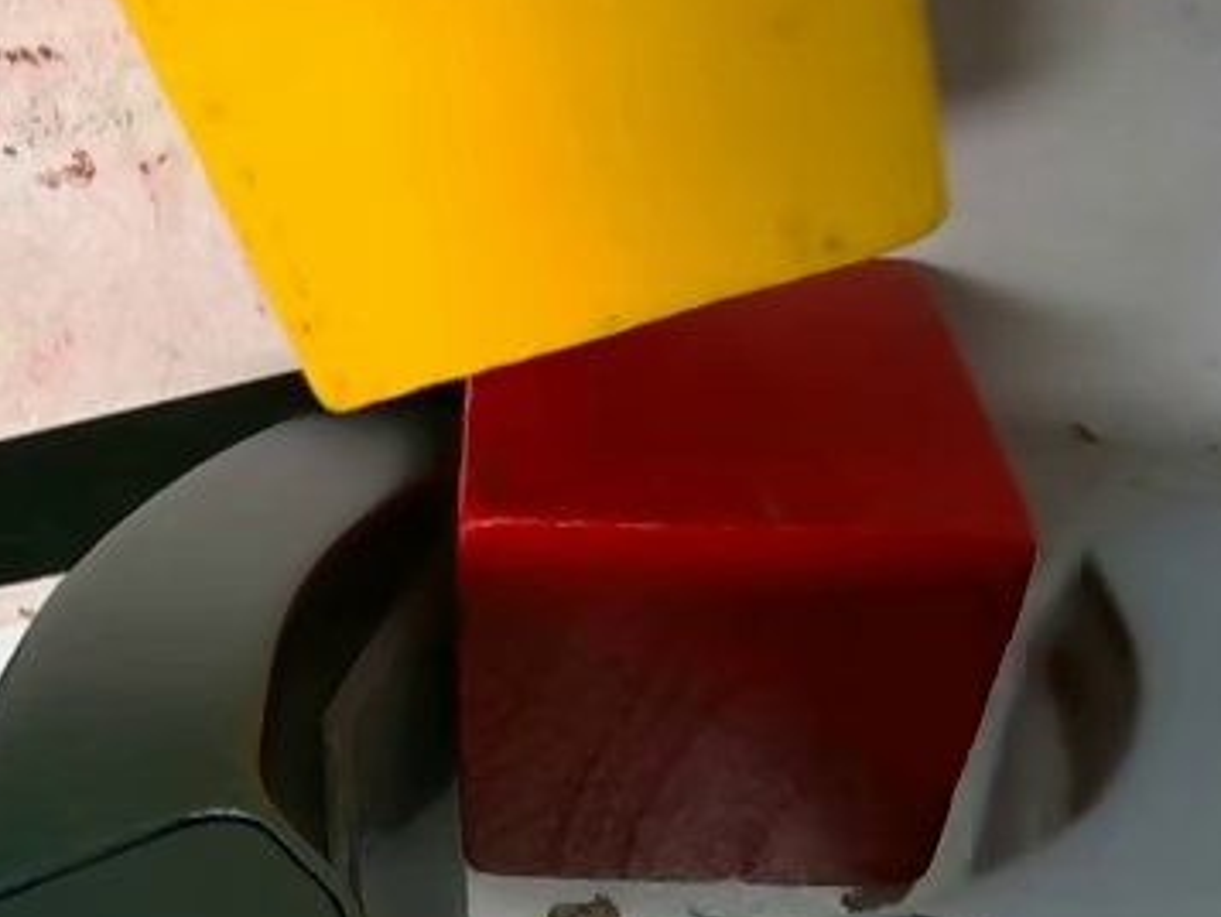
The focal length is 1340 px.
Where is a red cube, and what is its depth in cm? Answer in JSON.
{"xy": [747, 549], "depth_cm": 8.9}
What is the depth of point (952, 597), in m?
0.09
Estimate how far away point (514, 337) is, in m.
0.09
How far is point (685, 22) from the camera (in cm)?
7.6
